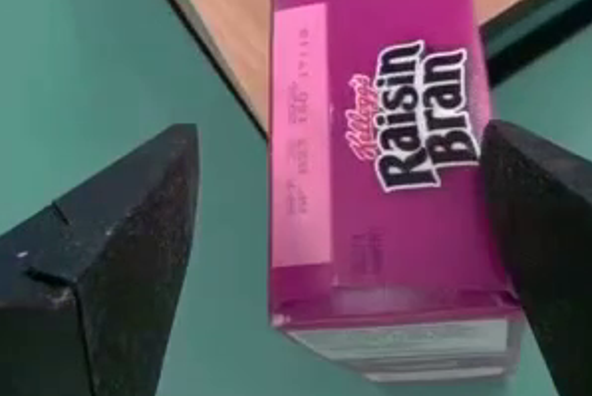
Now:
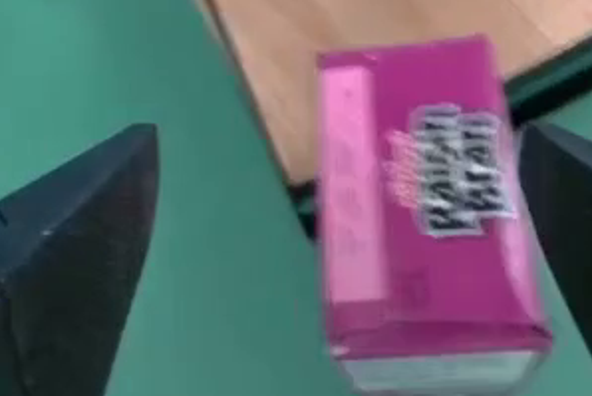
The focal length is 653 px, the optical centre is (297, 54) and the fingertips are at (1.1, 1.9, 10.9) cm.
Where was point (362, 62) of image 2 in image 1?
out of view
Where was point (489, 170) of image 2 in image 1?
[456, 113]
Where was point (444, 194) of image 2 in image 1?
[403, 143]
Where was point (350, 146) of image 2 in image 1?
[303, 92]
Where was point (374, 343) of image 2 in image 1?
[318, 312]
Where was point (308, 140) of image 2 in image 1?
[268, 91]
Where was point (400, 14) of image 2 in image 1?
out of view
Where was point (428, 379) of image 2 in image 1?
[398, 348]
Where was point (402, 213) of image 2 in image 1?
[356, 167]
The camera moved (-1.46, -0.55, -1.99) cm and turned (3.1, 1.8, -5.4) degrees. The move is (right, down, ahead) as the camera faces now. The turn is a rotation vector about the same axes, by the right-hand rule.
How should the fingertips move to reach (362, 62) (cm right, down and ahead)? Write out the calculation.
Same point in image 1: out of view, so can't triangulate
Estimated depth ≈ 15.5 cm
Right of the camera = (x − centre x) × depth ÷ focal length = (362 − 297) × 15.5 ÷ 653 = 1.5 cm
Down from the camera = (y − centre y) × depth ÷ focal length = (62 − 54) × 15.5 ÷ 653 = 0.2 cm
From the fingertips = (right, down, depth) − fingertips = (1.5, 0.2, 15.5) − (1.1, 1.9, 10.9) = (0.4, -1.7, 4.6) cm
Is that point where the fingertips would close? no
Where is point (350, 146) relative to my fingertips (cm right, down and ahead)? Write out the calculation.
Same point in image 1: (303, 92)
Lens distortion: small
With the camera's turn undone = (303, 92) rotated by (-3.1, -1.8, 5.4) degrees = (277, 127)
Parallax in x = 277 − 350 = -73 px
Pixels from centre = 277 − 297 = -20 px
Depth = (focal length × move right − pixels from centre × move ahead) ÷ parallax = (653 × (-1.46) − (-20) × (-1.99)) ÷ (-73) = (-953.38 − 39.8) ÷ (-73) = -993.18 ÷ (-73) = 13.6 cm
Right of the camera = (x − centre x) × depth ÷ focal length = (350 − 297) × 13.6 ÷ 653 = 1.1 cm
Down from the camera = (y − centre y) × depth ÷ focal length = (146 − 54) × 13.6 ÷ 653 = 1.9 cm
From the fingertips = (right, down, depth) − fingertips = (1.1, 1.9, 13.6) − (1.1, 1.9, 10.9) = (0.0, 0.0, 2.7) cm
Is that point where the fingertips would close? no
